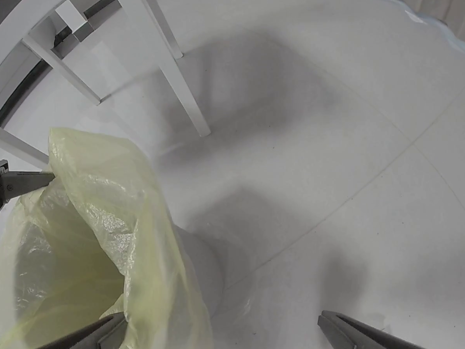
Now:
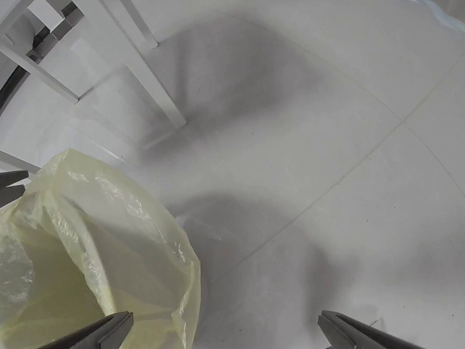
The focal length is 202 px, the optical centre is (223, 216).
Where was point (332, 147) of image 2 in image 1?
[347, 164]
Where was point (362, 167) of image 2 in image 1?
[373, 184]
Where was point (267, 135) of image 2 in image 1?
[286, 150]
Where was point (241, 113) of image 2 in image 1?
[262, 127]
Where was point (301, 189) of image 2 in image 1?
[317, 202]
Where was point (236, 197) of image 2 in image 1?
[256, 207]
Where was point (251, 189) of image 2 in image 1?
[270, 200]
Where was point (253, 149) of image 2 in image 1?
[273, 162]
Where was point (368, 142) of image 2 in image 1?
[380, 161]
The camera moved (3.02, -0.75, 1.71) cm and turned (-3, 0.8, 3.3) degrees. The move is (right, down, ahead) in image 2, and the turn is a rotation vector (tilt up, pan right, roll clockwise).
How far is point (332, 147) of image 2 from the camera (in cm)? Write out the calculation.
Match in image 1: (347, 164)
Lens distortion: too large to triangulate
Depth by eye ≈ 31.7 cm
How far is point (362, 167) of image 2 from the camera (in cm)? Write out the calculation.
Match in image 1: (373, 184)
Lens distortion: too large to triangulate
Depth by eye ≈ 29.8 cm
